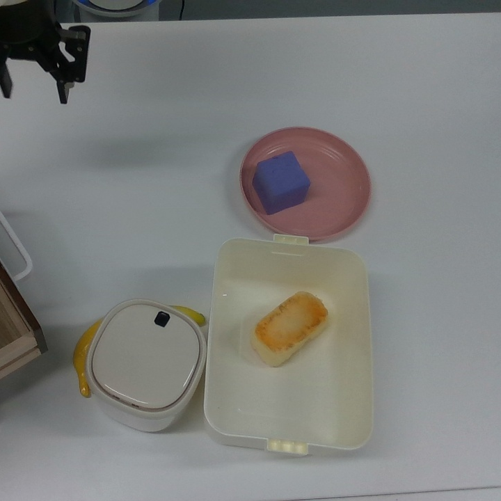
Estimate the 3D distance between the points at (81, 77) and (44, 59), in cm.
4.5
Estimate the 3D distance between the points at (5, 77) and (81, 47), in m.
0.122
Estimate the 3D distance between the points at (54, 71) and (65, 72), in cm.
1.9
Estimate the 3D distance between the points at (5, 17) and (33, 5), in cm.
2.8
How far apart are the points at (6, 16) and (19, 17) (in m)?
0.011
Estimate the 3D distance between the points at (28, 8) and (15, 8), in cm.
1.3
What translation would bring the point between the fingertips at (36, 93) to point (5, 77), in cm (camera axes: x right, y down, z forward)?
-3.0, -1.2, -2.3
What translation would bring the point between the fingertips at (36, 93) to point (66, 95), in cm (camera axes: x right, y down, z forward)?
3.7, 0.6, -1.4
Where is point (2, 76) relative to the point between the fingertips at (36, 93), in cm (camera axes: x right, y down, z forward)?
-3.0, -1.0, -3.5
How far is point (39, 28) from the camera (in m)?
0.590
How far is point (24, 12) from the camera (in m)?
0.564
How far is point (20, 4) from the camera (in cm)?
55.7
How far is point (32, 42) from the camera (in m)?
0.623
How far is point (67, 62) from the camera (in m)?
0.676
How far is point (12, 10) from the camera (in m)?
0.555
